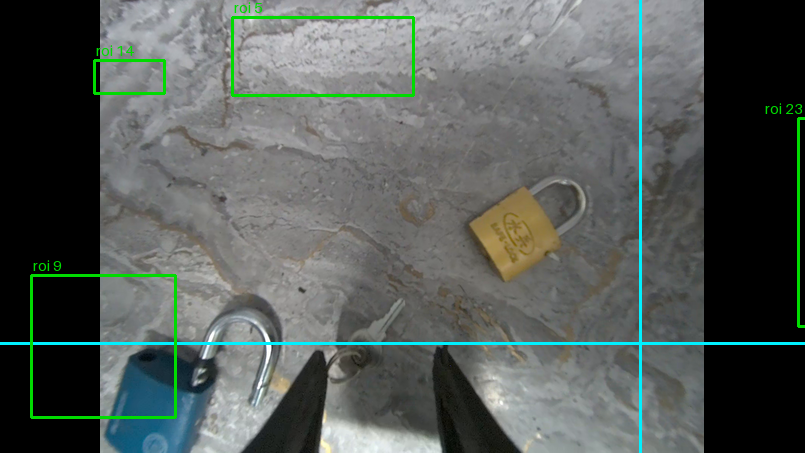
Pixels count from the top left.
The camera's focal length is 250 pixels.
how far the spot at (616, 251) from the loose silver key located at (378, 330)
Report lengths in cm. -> 9.8
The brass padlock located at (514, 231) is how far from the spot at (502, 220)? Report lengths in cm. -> 0.6
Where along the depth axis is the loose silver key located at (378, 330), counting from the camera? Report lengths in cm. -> 10.8
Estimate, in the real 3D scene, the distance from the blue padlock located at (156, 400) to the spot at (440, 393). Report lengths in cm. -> 11.6
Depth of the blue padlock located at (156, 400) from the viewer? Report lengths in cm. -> 9.8
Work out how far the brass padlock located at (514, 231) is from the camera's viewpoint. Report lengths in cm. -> 9.5
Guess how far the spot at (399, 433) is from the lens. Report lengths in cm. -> 10.8
